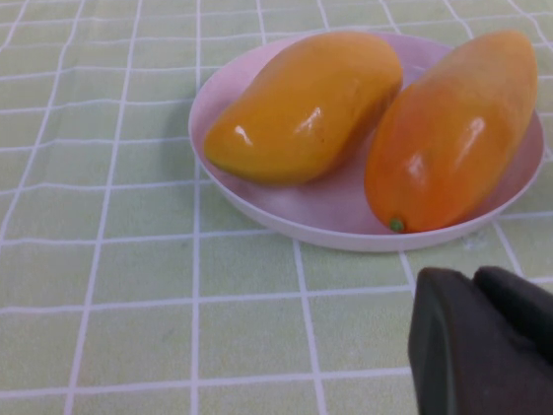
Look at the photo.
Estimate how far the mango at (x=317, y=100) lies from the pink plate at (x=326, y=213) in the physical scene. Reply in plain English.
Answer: About 5.5 cm.
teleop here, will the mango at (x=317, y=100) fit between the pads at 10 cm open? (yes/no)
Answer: yes
